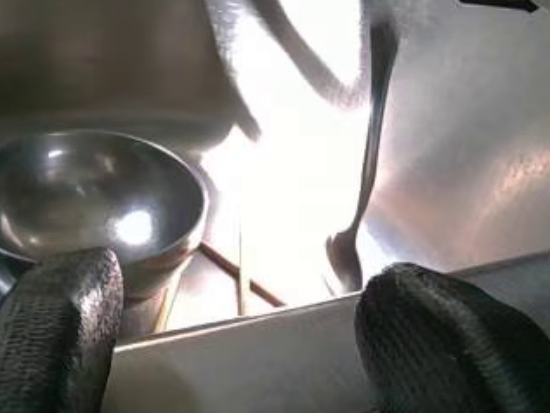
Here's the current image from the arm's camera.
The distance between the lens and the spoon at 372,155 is 19.8 inches.
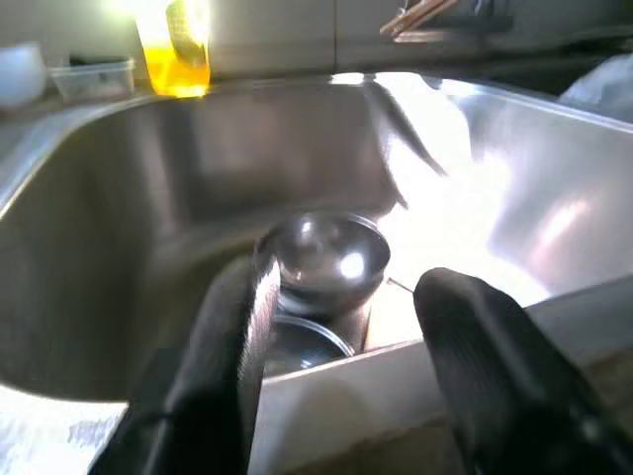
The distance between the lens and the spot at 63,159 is 12.6 inches.
